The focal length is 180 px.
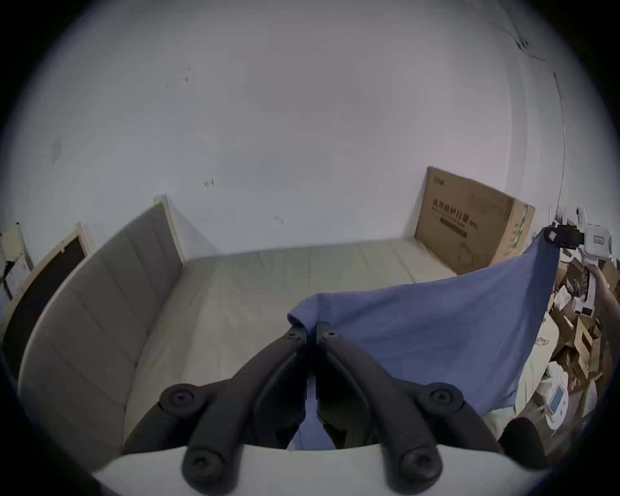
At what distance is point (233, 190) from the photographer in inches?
31.76

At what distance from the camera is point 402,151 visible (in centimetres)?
86.0

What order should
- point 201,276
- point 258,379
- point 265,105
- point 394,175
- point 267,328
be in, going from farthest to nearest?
point 394,175 > point 201,276 > point 265,105 > point 267,328 > point 258,379

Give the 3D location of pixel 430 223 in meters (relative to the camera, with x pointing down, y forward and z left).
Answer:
(-0.160, 1.012, -0.770)

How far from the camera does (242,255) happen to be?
938mm

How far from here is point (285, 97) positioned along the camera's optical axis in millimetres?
635

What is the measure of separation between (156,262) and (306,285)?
26.38 inches

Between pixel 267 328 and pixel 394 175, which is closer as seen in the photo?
pixel 267 328

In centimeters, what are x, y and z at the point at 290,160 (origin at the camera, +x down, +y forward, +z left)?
(-41.3, 79.7, 9.3)

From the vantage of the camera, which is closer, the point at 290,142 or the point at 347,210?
the point at 290,142

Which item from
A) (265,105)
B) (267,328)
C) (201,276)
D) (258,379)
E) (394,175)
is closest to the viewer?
(258,379)

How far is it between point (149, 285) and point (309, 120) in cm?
99.1

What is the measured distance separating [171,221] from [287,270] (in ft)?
2.212

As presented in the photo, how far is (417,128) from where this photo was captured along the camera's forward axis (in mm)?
795

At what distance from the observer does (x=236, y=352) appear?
47.2 cm

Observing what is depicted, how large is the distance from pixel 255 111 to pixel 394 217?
97.0cm

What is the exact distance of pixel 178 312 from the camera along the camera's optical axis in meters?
0.578

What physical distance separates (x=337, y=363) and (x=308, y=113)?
3.008 ft

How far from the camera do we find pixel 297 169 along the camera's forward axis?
0.824m

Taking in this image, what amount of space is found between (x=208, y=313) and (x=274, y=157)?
0.722m

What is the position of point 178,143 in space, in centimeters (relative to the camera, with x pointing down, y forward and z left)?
(-49.4, 62.3, 61.7)

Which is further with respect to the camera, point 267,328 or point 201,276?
point 201,276

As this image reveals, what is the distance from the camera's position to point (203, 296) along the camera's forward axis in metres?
0.669
